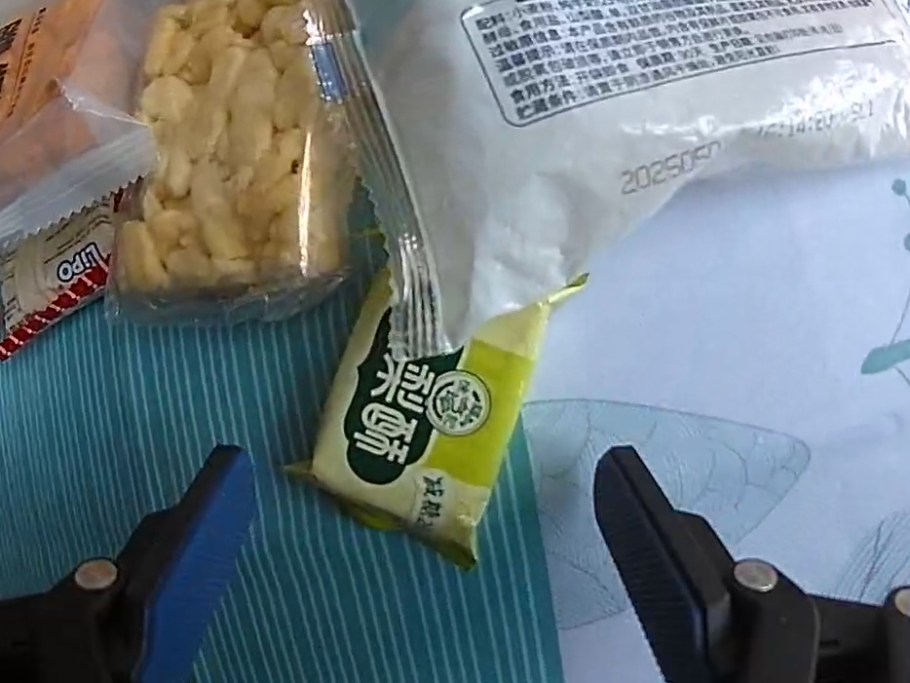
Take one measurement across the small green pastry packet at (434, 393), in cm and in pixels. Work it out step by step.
Real size ≈ 4.3 cm
Endpoints: (342, 360), (515, 423)
Size in pixels = √((515 − 342)² + (423 − 360)²) = 184 px
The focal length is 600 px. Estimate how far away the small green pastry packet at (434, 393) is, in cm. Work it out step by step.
Depth = focal length × real size / size in pixels = 600 × 4.3 / 184 = 14.0 cm
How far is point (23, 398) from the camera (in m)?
0.18
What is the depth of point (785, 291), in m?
0.13
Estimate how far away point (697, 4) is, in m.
0.13
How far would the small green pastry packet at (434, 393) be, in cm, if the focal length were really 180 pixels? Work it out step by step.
Depth = focal length × real size / size in pixels = 180 × 4.3 / 184 = 4.2 cm
